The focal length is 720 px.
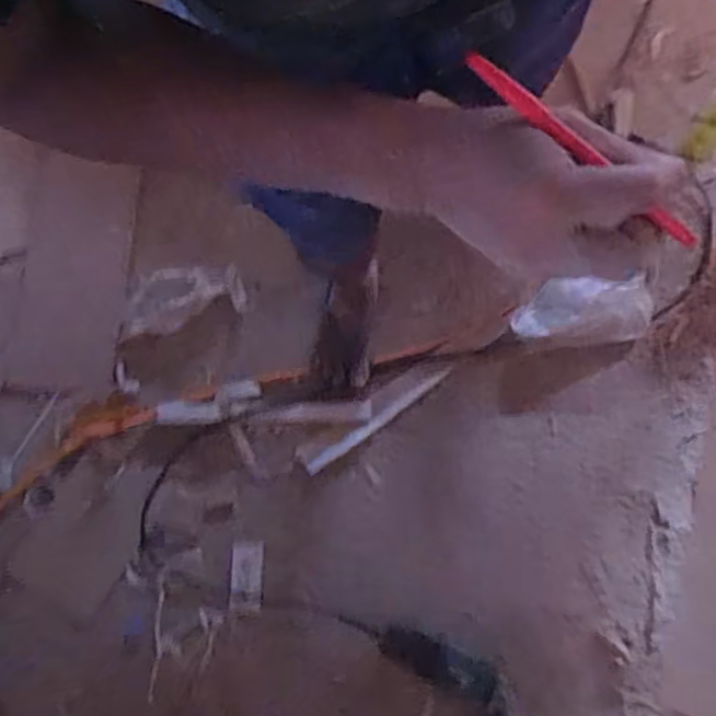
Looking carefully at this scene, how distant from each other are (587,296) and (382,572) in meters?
0.57

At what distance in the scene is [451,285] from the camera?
4.332 ft

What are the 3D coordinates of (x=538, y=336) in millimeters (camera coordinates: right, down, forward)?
(304, -36, 1236)

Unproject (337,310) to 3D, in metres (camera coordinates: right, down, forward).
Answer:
(-0.037, -0.086, 1.307)

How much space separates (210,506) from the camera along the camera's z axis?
1261 millimetres

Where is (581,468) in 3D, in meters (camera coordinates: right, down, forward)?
(0.380, 0.188, 1.238)

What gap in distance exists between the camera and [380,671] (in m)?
1.15

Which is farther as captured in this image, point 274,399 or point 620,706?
point 274,399

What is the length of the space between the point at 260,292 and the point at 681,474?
2.589 feet

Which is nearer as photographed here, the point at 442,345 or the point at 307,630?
the point at 307,630

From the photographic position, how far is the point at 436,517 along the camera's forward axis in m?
1.23

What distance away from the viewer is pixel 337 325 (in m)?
1.30

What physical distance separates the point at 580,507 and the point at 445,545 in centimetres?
23.7

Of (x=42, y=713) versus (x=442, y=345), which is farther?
(x=442, y=345)

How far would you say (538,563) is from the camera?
1.20 meters

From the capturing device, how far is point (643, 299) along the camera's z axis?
1275mm

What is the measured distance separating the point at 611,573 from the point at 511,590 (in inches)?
6.45

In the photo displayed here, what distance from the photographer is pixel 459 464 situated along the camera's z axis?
4.122 feet

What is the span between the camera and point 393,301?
1.32 metres

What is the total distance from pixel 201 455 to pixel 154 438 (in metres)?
0.11

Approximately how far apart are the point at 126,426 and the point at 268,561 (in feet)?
1.13
